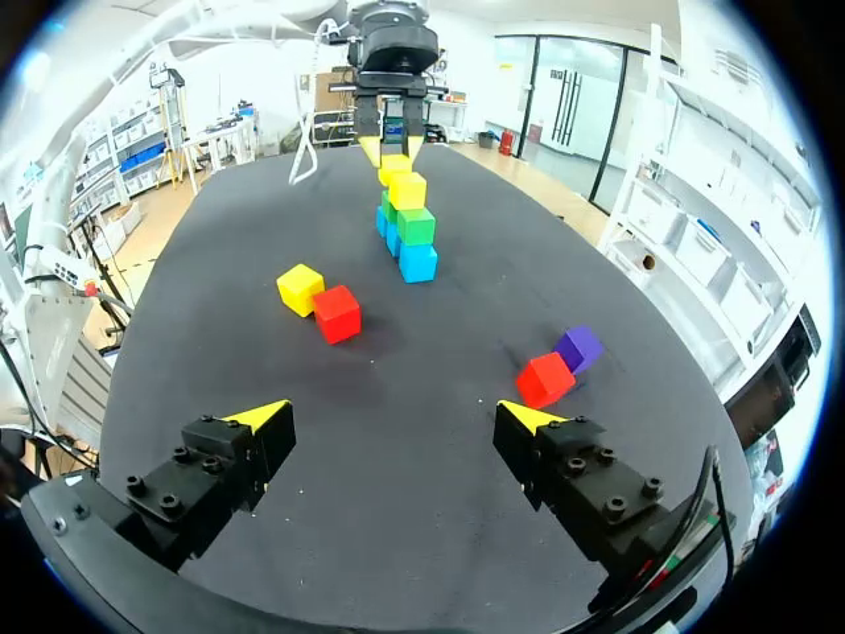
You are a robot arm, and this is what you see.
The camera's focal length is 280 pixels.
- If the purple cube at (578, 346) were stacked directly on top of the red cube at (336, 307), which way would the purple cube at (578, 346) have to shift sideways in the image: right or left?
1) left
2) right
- 1)
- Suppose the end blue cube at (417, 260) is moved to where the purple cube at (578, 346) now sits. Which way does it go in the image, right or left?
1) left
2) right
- 2)
